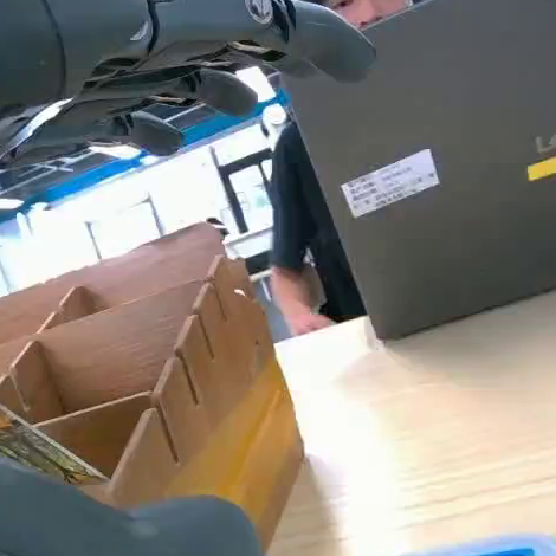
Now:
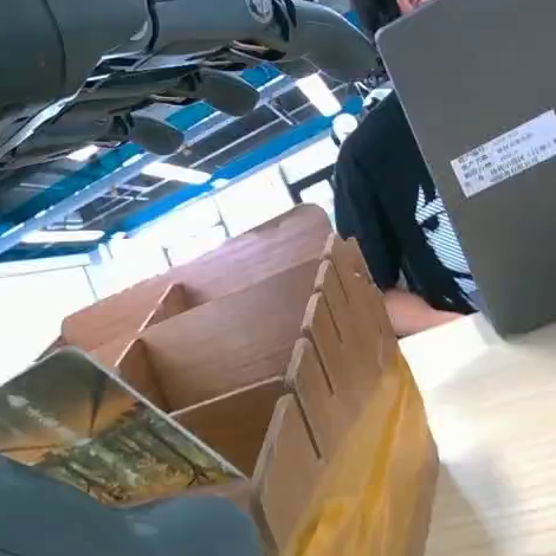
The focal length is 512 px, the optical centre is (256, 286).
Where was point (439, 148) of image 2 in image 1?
[334, 173]
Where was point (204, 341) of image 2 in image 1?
[98, 346]
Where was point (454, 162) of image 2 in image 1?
[344, 186]
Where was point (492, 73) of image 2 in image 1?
[379, 112]
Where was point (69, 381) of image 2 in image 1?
out of view
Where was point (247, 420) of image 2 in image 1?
[120, 427]
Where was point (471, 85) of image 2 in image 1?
[361, 120]
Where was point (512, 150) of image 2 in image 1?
[394, 180]
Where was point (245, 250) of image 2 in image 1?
[144, 260]
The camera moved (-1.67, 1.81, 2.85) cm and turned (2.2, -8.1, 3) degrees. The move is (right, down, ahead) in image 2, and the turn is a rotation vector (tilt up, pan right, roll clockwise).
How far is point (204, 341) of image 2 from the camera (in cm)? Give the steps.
Same point in image 1: (98, 346)
Lens distortion: small
With the camera's turn undone = (98, 346) rotated by (-2.2, 8.1, -3) degrees = (178, 370)
Parallax in y = 370 - 341 = 29 px
Pixels from centre = 370 - 286 = 84 px
Depth = (focal length × move down - pixels from centre × move ahead) / parallax = (512 × 1.81 - 84 × 2.85) / 29 = (926.72 - 239.4) / 29 = 687.32 / 29 = 23.7 cm
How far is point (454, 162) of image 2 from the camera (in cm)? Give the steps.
Same point in image 1: (344, 186)
Lens distortion: small
With the camera's turn undone = (344, 186) rotated by (-2.2, 8.1, -3) degrees = (415, 197)
Parallax in x = 415 - 454 = -39 px
Pixels from centre = 415 - 256 = 159 px
Depth = (focal length × move right - pixels from centre × move ahead) / parallax = (512 × (-1.67) - 159 × 2.85) / (-39) = (-855.04 - 453.15) / (-39) = -1308.19 / (-39) = 33.5 cm
